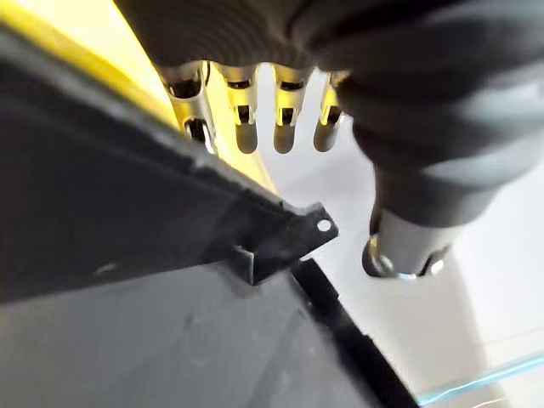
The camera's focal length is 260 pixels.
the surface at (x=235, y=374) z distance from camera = 0.076m.
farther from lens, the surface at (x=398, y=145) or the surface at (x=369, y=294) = The surface at (x=369, y=294).
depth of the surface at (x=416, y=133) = 0.063m.
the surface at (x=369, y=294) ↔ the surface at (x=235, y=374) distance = 0.607m.
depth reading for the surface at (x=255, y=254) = 0.122m.
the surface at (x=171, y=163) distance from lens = 0.062m.
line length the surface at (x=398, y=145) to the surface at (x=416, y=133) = 0.005m.
